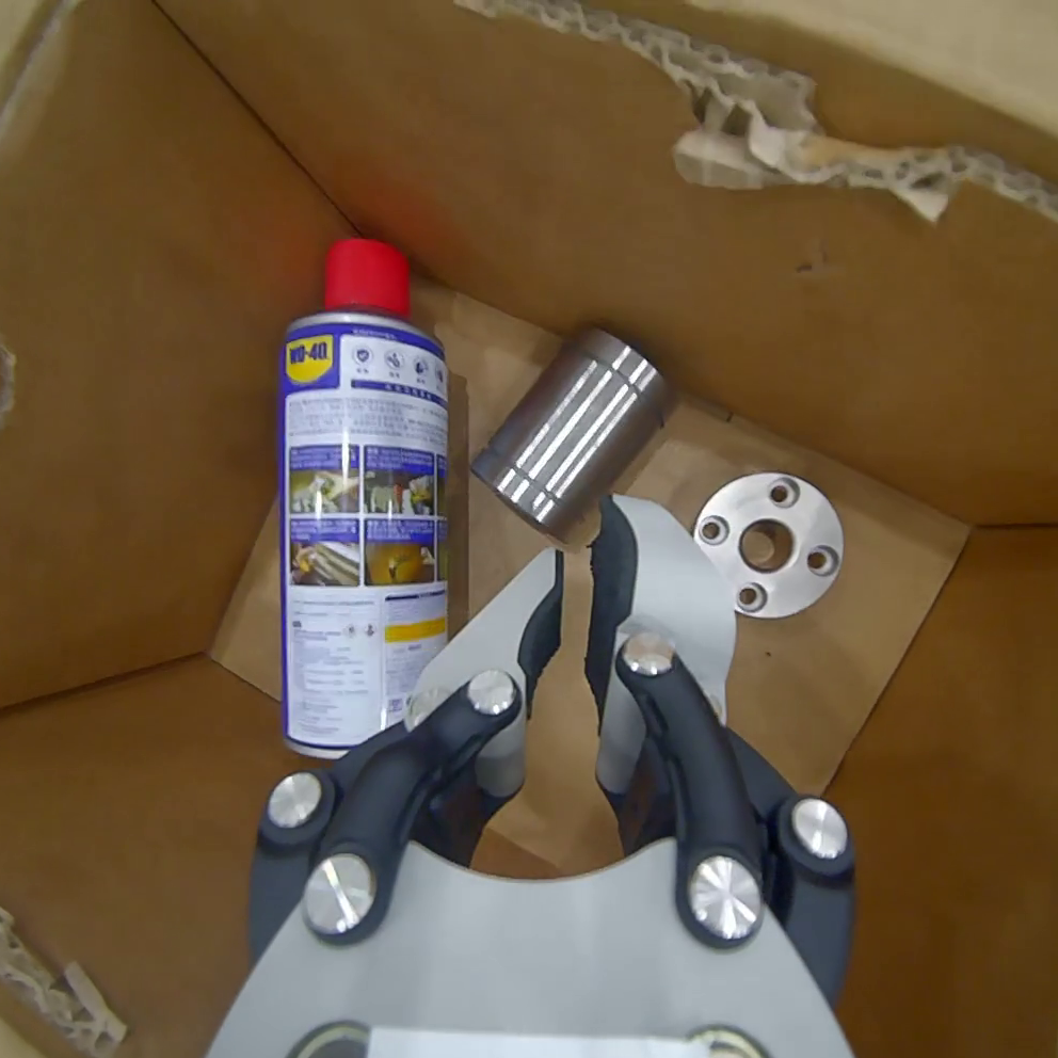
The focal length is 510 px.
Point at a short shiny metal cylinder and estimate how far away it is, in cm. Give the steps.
Position in the image: (574, 442)
Opposite edges: (510, 509), (640, 352)
Apparent span = √((640 − 510)² + (509 − 352)²) = 204 px
Physical span ≈ 7.3 cm
Depth = focal length × physical span ÷ apparent span = 510 × 7.3 ÷ 204 = 18.2 cm
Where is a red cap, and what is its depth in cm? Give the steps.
Position in the image: (368, 277)
Opposite edges: (326, 271), (408, 280)
Apparent span = √((408 − 326)² + (280 − 271)²) = 82 px
Physical span ≈ 3.1 cm
Depth = focal length × physical span ÷ apparent span = 510 × 3.1 ÷ 82 = 19.3 cm
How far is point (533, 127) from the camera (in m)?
0.10
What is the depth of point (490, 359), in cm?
23.2
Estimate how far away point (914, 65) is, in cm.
6.2
